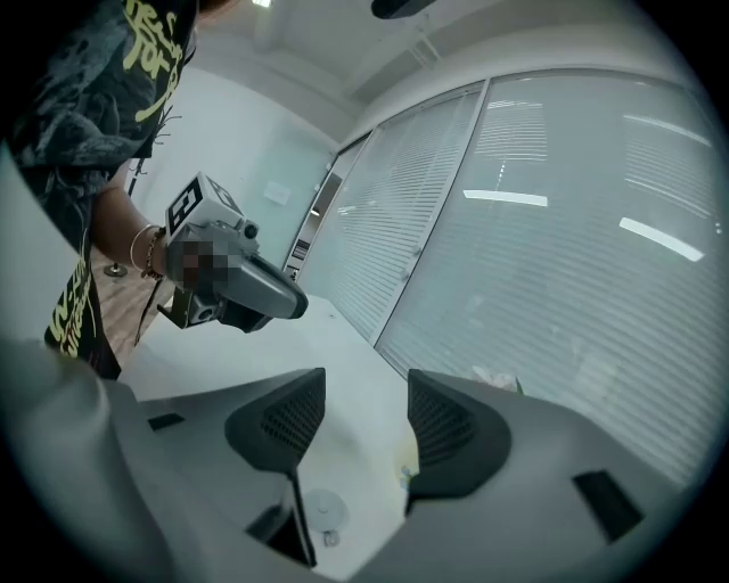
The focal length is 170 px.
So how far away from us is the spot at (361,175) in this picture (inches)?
46.0 inches
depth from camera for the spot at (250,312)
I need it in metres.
0.172 metres
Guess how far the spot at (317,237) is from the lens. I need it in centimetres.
142.4 centimetres
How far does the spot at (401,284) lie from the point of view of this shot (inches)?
22.7 inches
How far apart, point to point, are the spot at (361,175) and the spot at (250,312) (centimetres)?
134.3 centimetres
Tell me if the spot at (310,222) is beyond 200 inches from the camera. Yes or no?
no
